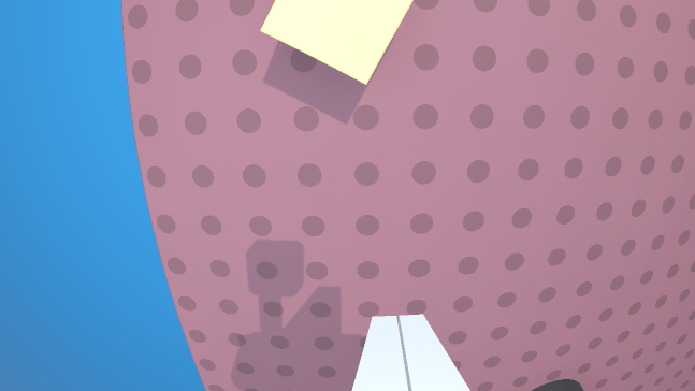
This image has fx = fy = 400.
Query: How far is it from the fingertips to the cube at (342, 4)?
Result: 13.5 centimetres
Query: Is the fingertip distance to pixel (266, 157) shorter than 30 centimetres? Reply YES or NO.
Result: YES
